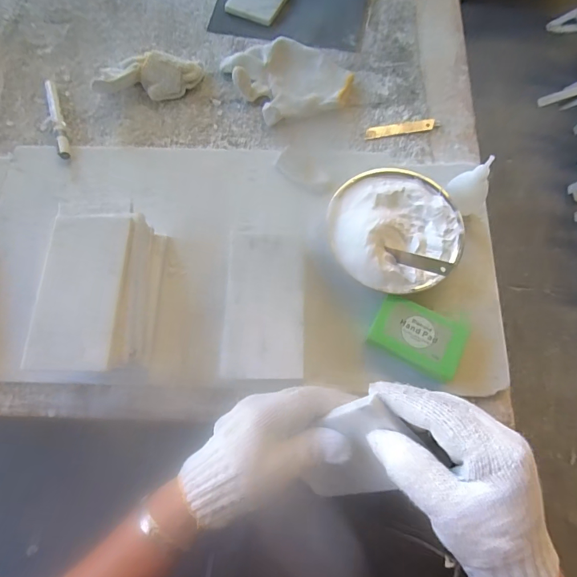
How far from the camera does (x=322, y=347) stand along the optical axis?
0.446m

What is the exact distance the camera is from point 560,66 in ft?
5.237

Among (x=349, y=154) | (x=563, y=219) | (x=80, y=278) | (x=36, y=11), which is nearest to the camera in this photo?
(x=80, y=278)

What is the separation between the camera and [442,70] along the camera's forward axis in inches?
22.46

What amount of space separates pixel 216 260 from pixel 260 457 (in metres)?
0.256

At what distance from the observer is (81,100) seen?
1.829ft

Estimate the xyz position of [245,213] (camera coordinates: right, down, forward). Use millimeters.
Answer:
(-54, -94, 492)

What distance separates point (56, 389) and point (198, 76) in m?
0.444

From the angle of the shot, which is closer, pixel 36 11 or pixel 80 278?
pixel 80 278

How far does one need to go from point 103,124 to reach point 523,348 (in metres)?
1.369

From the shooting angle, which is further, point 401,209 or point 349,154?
point 349,154

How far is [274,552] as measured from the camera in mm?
358

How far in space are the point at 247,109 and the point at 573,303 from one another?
4.366 feet

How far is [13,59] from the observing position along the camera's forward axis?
0.580 metres

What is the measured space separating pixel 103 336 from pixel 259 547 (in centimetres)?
23.9

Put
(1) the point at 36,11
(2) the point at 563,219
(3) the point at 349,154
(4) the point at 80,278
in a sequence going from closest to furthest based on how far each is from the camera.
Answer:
1. (4) the point at 80,278
2. (3) the point at 349,154
3. (1) the point at 36,11
4. (2) the point at 563,219

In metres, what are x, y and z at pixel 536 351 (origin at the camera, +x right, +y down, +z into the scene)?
(0.824, 0.210, 1.310)

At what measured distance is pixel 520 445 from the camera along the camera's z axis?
0.767 ft

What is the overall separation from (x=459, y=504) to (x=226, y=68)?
1.878ft

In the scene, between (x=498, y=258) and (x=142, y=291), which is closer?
(x=142, y=291)

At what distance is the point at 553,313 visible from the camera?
1336mm

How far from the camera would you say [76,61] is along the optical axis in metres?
0.581

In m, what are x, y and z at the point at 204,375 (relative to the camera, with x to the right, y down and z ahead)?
(-0.092, 0.096, 0.436)
